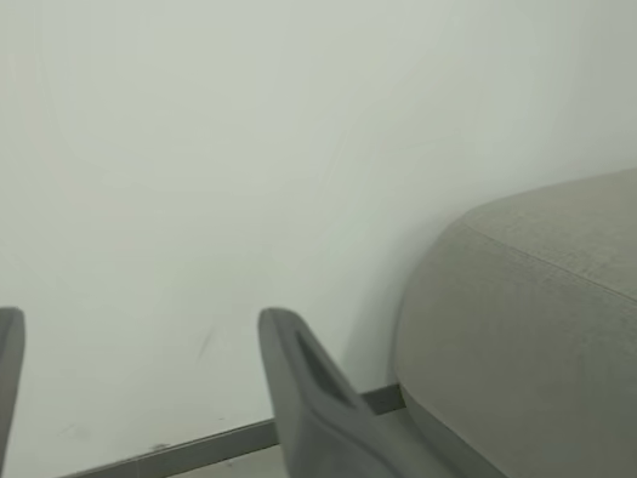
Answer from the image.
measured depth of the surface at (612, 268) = 0.572 m.
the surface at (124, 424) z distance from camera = 0.655 m.
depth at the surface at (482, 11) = 0.683 m.
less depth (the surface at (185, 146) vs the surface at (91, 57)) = The surface at (91, 57).
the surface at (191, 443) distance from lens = 0.716 m.
